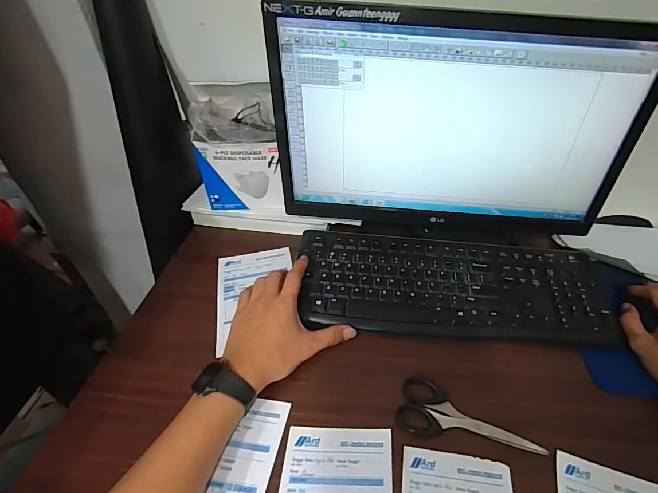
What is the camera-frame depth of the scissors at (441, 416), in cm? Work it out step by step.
Edge pixels: (411, 376), (545, 456)
True size parallel to the image plane ~ 16.4 cm
Size in the image = sqrt((545 - 411)**2 + (456 - 376)**2) = 156 px
Focal length ~ 350 px
Depth = focal length * true size / size in the image = 350 * 16.4 / 156 = 36.8 cm
